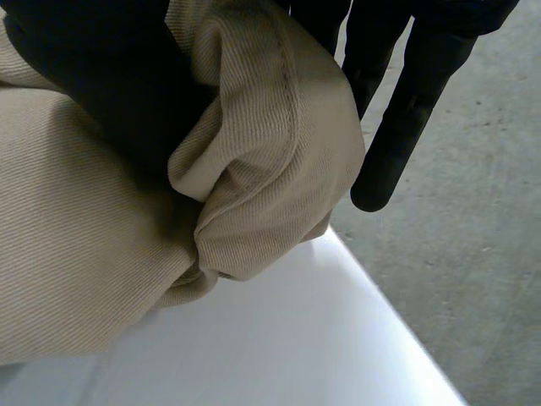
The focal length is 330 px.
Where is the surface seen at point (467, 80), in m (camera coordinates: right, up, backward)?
(0.305, 0.183, -0.505)

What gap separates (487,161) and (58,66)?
64.1cm

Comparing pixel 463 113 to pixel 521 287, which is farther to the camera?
pixel 521 287

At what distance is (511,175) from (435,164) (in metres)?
0.15

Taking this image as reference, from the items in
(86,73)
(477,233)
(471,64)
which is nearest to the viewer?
(86,73)

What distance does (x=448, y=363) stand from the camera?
701mm

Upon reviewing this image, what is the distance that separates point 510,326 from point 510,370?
0.13 meters

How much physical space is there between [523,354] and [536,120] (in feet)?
1.68

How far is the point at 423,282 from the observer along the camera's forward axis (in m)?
0.62

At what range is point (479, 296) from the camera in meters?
0.65

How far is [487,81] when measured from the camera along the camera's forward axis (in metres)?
0.51

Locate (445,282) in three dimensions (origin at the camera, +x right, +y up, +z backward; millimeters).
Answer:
(335, -155, -625)

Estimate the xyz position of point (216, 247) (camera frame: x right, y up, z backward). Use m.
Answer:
(-0.013, -0.012, -0.089)

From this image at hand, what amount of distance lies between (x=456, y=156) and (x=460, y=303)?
299mm

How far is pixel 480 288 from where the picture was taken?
25.21 inches

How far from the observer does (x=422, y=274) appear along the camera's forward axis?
0.61 metres

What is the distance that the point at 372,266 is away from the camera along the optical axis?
1.951 feet

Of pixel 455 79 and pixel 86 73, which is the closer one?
pixel 86 73

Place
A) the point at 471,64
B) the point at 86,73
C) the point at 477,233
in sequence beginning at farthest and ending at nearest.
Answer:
the point at 477,233, the point at 471,64, the point at 86,73

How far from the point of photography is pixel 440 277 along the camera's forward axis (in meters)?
0.62

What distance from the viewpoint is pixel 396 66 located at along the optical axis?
1.586 feet

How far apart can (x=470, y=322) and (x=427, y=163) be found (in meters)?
0.36
